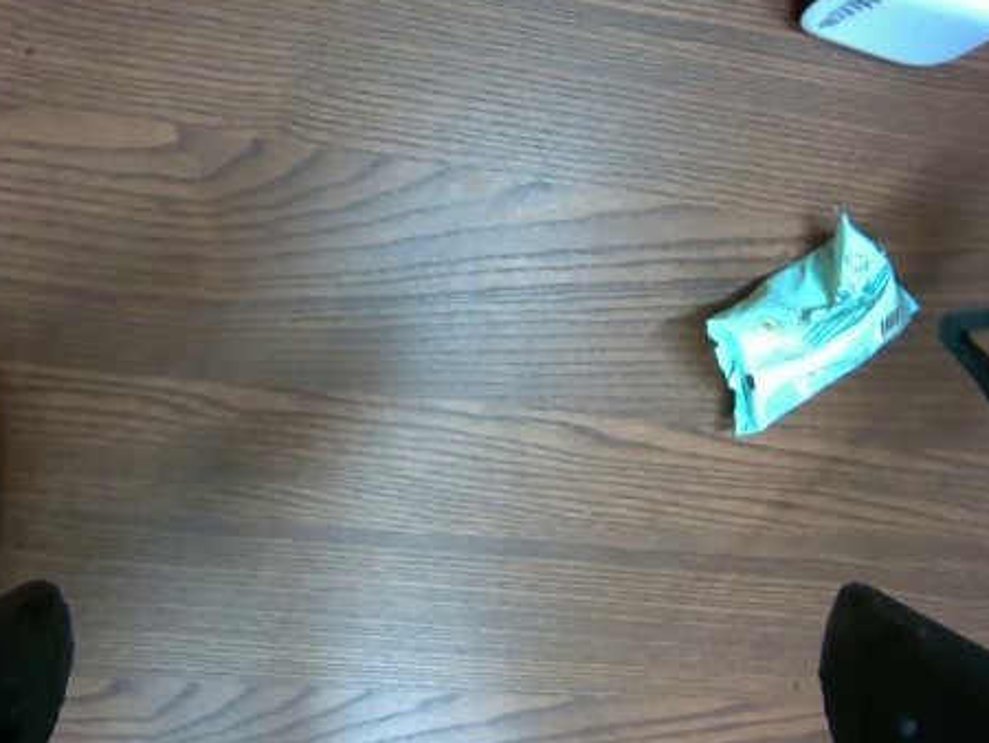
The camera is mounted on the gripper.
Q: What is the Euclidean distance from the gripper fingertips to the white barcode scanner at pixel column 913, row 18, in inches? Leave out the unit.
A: 15.5
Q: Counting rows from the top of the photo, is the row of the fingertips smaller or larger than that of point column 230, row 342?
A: larger
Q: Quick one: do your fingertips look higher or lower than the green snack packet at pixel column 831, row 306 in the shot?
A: lower
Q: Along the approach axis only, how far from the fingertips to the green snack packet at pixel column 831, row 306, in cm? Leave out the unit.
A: 28.3
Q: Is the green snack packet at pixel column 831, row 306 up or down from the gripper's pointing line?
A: down
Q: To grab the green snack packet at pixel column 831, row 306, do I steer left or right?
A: right
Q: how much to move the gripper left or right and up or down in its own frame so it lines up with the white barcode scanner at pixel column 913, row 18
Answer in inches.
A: right: 9.1, up: 3.0
